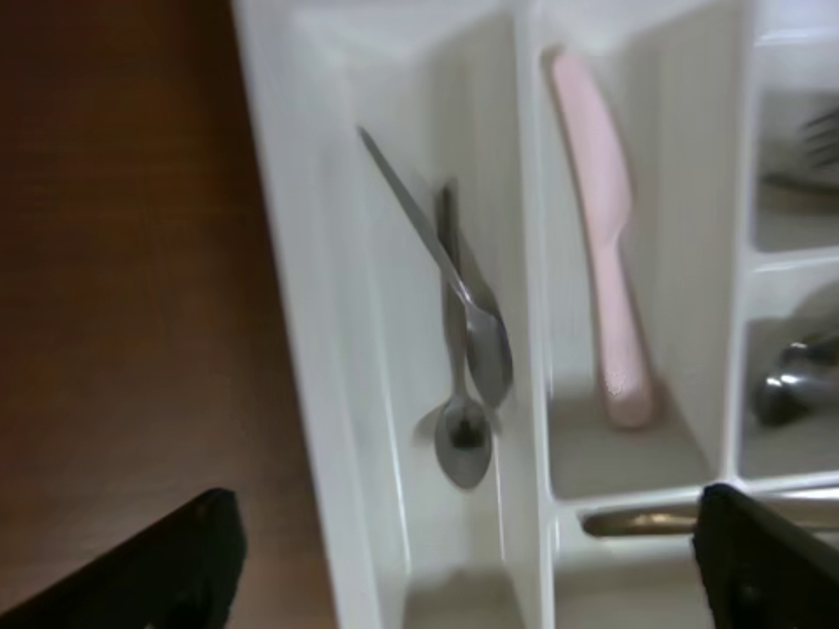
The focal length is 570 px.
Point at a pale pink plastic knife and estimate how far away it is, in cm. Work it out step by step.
Pixel: (602, 262)
Edges: (576, 55), (639, 427)
Apparent span = sqrt((639 - 576)**2 + (427 - 55)**2) = 377 px
Physical span ~ 17.4 cm
Depth = focal length * physical span / apparent span = 570 * 17.4 / 377 = 26.3 cm
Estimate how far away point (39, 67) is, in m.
0.229
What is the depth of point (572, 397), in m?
0.279
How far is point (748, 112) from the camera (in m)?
0.206
